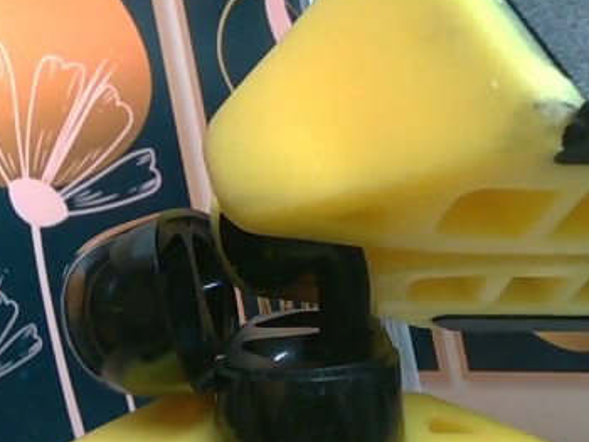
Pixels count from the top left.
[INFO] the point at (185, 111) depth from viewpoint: 73.0 cm
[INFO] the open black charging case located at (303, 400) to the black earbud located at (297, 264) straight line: 1.9 cm
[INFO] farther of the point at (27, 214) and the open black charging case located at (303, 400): the point at (27, 214)
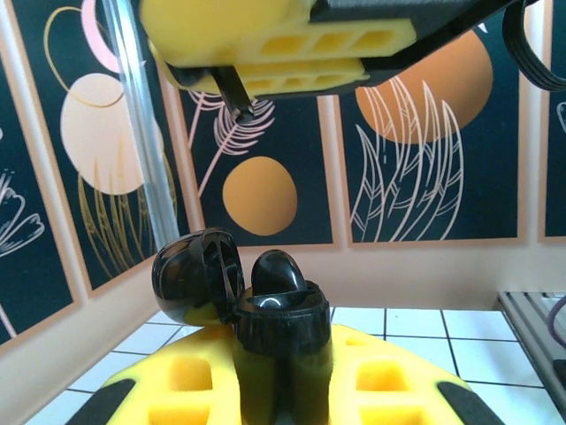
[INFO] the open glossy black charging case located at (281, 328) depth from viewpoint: 6.6 cm
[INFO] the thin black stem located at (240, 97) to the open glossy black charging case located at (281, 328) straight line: 5.3 cm
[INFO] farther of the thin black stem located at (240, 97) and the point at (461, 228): the point at (461, 228)
